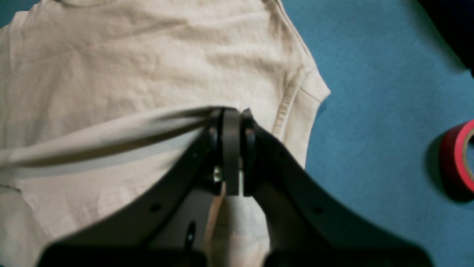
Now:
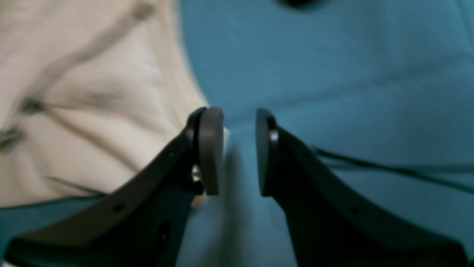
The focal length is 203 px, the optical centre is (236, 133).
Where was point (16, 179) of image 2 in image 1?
out of view
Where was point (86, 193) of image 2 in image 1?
out of view
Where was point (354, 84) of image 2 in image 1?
out of view
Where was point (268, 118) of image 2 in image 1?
on the gripper
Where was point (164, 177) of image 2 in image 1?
on the gripper
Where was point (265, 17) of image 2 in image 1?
[411, 196]
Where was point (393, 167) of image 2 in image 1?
out of view
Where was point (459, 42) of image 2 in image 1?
out of view
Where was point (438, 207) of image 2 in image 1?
out of view
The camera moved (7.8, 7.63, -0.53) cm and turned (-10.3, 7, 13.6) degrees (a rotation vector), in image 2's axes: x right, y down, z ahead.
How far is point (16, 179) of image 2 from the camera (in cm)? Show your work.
Same point in image 1: out of view, so can't triangulate
Depth by eye: about 16.3 cm
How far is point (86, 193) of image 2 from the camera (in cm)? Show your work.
Same point in image 1: out of view, so can't triangulate
Depth by eye: about 16.2 cm
